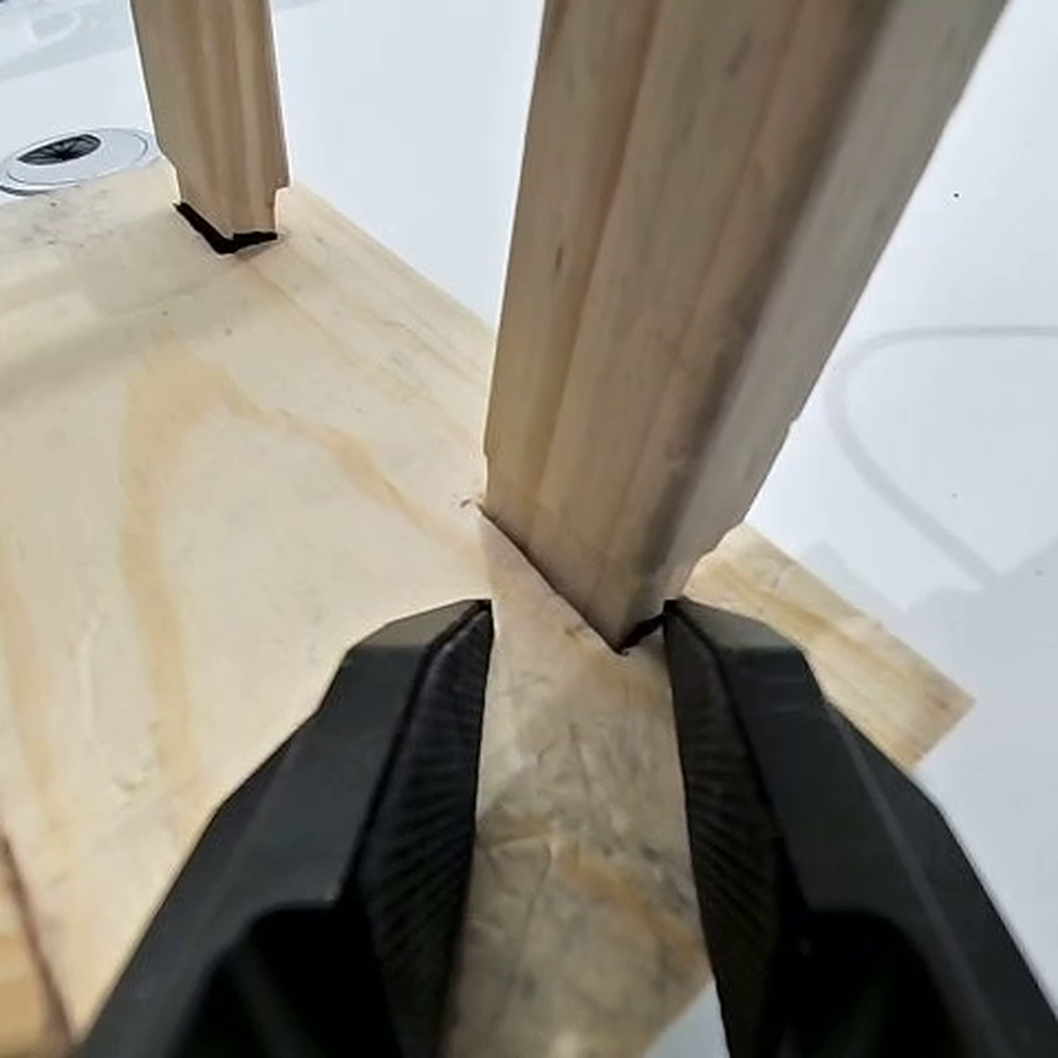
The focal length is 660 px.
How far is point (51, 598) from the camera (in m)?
0.11
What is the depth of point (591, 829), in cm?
8.9
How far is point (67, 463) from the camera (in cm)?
12.7
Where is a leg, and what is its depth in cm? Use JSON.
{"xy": [728, 153], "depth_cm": 6.2}
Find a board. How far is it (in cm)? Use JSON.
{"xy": [155, 468], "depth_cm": 12.7}
